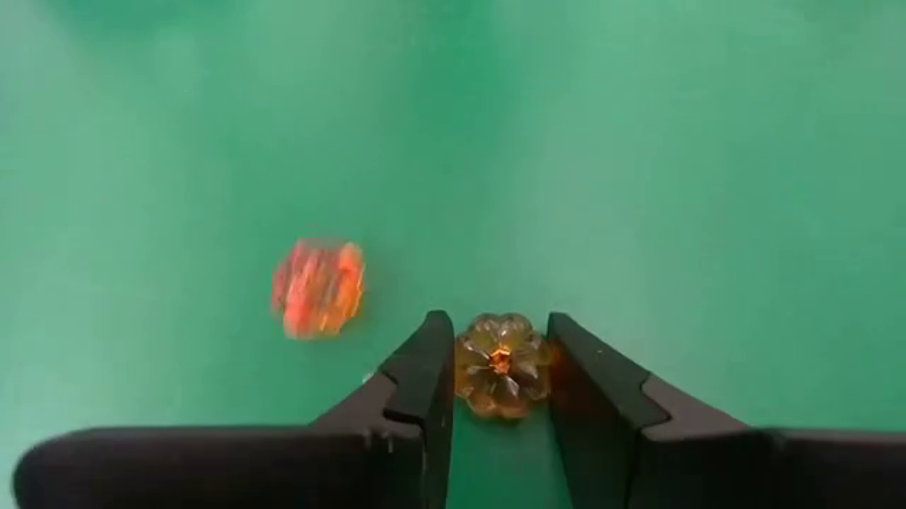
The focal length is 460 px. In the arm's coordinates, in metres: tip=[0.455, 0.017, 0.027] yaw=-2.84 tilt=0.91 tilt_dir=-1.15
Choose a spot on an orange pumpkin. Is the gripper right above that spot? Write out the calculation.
Orange pumpkin: at (499, 364)
Spot straight below the gripper: (505, 337)
Error right in the picture: about -0.002 m
Error up in the picture: about -0.007 m
Picture right, in the arm's axes = (cos(yaw), sin(yaw)) = (cos(-2.84), sin(-2.84)) = (-0.955, -0.297)
Picture up, in the arm's axes = (-sin(yaw), cos(yaw)) = (0.297, -0.955)
Move = error right * picture right + error up * picture up = -0.002 * (-0.955, -0.297) + (-0.007) * (0.297, -0.955) = (0.000, 0.007) m
New position = tip + move = (0.455, 0.017) + (0.000, 0.007) = (0.455, 0.024) m
Distance to move = sqrt(0.000^2 + 0.007^2) = 0.007 m
Lined up (within 0.02 m)? 0.007 < 0.02, so yes
